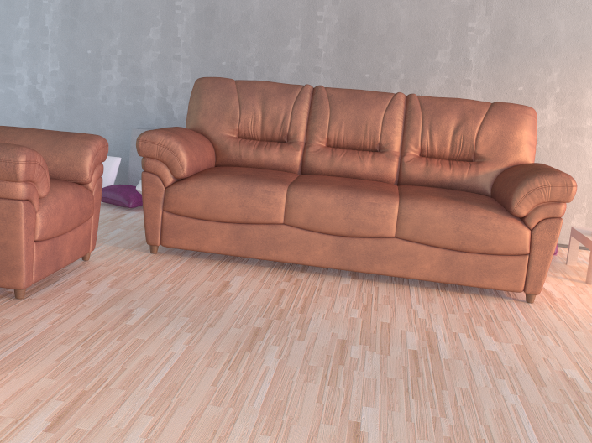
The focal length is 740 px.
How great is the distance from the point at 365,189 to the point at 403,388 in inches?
60.1

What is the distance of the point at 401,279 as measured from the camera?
3937 mm

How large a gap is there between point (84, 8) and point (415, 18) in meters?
2.45

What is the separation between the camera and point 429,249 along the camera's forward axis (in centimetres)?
373

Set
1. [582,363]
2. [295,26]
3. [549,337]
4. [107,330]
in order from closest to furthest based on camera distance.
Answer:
[107,330]
[582,363]
[549,337]
[295,26]

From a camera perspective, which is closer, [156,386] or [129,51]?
[156,386]

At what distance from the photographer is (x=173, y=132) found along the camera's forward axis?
13.0 feet

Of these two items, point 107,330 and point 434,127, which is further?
point 434,127

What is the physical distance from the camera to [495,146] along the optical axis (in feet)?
14.1

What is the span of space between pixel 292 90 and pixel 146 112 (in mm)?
1543

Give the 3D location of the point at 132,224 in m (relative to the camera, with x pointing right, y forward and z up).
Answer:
(-1.03, 4.63, -0.02)

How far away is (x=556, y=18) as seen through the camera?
5.12 m

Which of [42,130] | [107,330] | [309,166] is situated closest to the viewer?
[107,330]

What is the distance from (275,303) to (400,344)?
62 cm

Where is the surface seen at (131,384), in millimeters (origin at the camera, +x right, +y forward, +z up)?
(-503, 2269, -499)

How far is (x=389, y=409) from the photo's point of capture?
231 centimetres

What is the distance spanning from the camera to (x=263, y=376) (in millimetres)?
2454

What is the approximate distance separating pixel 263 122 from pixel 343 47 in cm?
122

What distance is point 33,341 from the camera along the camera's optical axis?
99.5 inches

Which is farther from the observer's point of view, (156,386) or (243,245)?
(243,245)

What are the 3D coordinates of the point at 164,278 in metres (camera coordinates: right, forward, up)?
(-0.62, 3.47, -0.27)

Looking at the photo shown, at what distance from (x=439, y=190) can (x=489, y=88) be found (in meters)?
1.51

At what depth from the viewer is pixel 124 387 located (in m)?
2.25
